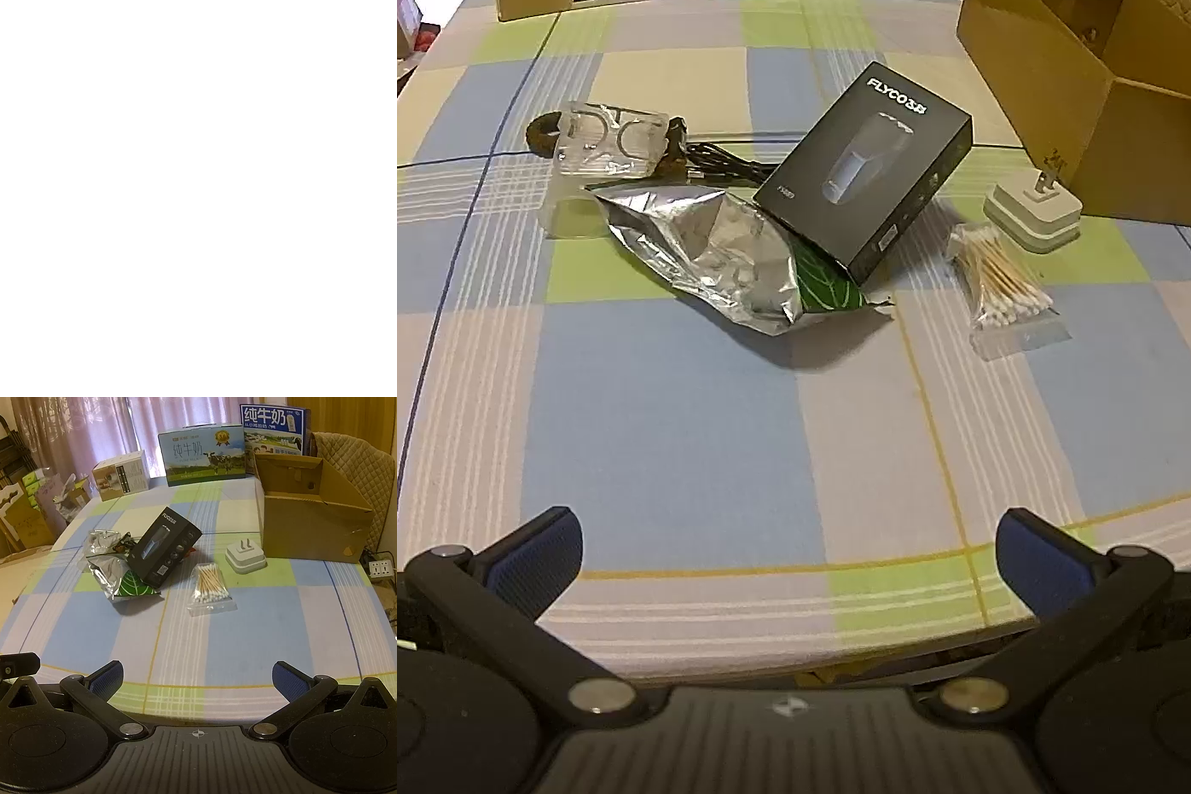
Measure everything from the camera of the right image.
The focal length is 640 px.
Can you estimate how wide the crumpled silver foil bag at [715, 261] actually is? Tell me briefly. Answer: Roughly 6.3 cm.
